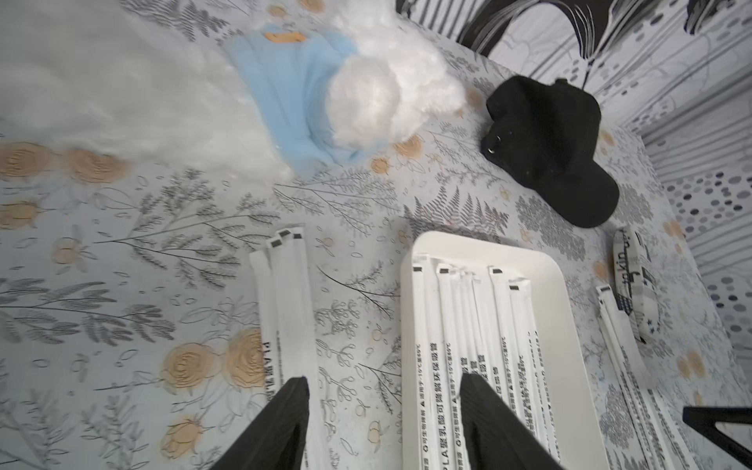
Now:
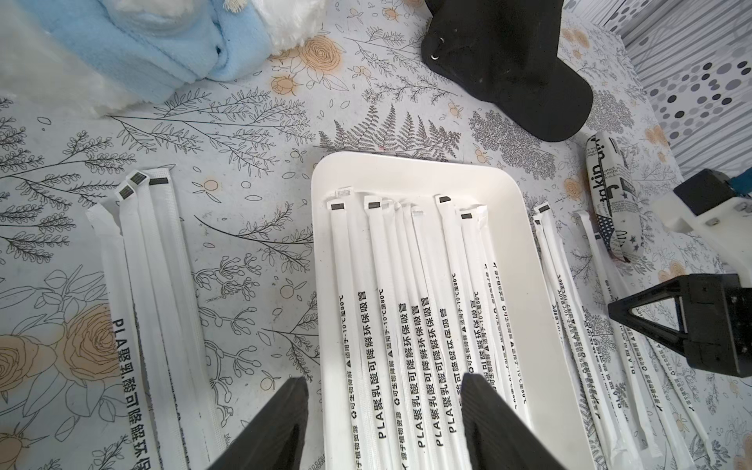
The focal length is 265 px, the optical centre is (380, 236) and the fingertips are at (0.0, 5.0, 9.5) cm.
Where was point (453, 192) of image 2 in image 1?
[504, 266]
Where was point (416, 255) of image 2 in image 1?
[475, 317]
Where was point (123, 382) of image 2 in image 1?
[267, 393]
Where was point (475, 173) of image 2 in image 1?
[526, 255]
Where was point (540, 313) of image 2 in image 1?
[576, 382]
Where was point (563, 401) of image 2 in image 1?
[595, 467]
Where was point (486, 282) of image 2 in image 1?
[529, 348]
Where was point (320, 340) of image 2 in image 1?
[403, 381]
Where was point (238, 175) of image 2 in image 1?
[346, 236]
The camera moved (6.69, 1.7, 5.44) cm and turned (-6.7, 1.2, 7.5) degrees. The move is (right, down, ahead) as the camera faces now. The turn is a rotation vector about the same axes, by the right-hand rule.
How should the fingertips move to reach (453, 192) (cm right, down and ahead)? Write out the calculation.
Match in image 1: (504, 266)
Lens distortion: small
Corrected for the turn = (504, 266) rotated by (6.7, -1.2, -7.5) degrees = (498, 219)
Parallax in x = 498 − 453 = 45 px
Pixels from centre = 498 − 380 = 118 px
Depth = (focal length × move right − pixels from centre × move ahead) / parallax = (265 × 6.69 − 118 × 5.44) / 45 = (1772.85 − 641.92) / 45 = 1130.93 / 45 = 25.1 cm
Right of the camera ≈ 7.0 cm
Down from the camera ≈ -3.9 cm
Offset = (right, down, depth) − fingertips = (7.0, -3.9, 25.1) − (0.0, 5.0, 9.5) = (7.0, -8.9, 15.6) cm
Between the fingers? no
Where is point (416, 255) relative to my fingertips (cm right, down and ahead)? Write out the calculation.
Match in image 1: (475, 317)
Lens distortion: small
Corrected for the turn = (475, 317) rotated by (6.7, -1.2, -7.5) degrees = (474, 272)
Parallax in x = 474 − 416 = 58 px
Pixels from centre = 474 − 380 = 94 px
Depth = (focal length × move right − pixels from centre × move ahead) / parallax = (265 × 6.69 − 94 × 5.44) / 58 = (1772.85 − 511.36) / 58 = 1261.49 / 58 = 21.7 cm
Right of the camera = (x − centre x) × depth / focal length = (416 − 380) × 21.7 / 265 = 2.9 cm
Down from the camera = (y − centre y) × depth / focal length = (255 − 236) × 21.7 / 265 = 1.6 cm
Offset = (right, down, depth) − fingertips = (2.9, 1.6, 21.7) − (0.0, 5.0, 9.5) = (2.9, -3.4, 12.2) cm
Between the fingers? no
